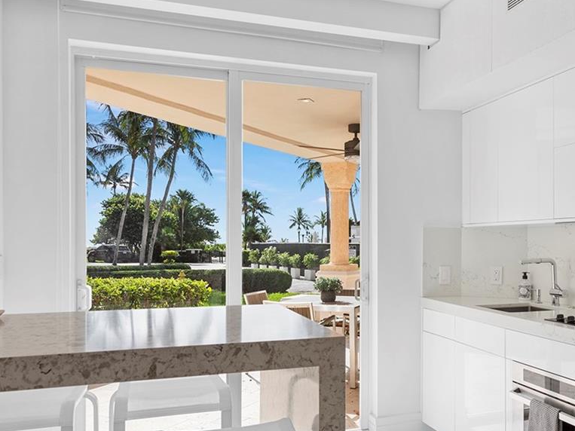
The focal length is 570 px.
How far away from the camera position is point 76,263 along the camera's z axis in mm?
3284

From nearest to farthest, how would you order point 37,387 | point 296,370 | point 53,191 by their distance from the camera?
point 37,387
point 296,370
point 53,191

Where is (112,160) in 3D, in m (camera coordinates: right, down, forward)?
(-0.98, -0.30, 3.39)

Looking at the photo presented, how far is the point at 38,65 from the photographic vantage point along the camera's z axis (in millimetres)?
3186

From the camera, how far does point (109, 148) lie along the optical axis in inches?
134

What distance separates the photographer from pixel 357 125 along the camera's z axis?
3.82 meters

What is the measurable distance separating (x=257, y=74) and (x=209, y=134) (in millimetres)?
477

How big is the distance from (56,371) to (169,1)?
2.29 m

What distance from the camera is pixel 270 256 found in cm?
359

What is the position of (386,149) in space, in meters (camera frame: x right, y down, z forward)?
(0.65, -0.42, 3.66)

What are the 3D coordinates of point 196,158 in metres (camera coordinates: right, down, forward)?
(-0.53, -0.33, 3.50)

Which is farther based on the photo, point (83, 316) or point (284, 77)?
point (284, 77)

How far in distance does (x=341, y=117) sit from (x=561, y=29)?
1648 millimetres

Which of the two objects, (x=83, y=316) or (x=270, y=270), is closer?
(x=83, y=316)

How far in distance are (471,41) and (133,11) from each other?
1.86m

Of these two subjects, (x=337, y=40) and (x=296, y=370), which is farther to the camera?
(x=337, y=40)

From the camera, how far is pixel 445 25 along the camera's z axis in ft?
11.2

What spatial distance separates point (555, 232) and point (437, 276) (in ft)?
2.60

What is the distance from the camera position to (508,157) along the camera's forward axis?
10.6 ft

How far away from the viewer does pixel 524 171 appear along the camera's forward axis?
3.05 meters

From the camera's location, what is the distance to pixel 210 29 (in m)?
3.42

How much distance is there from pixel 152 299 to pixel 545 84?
2.51 meters

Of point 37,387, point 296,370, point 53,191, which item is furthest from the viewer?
point 53,191
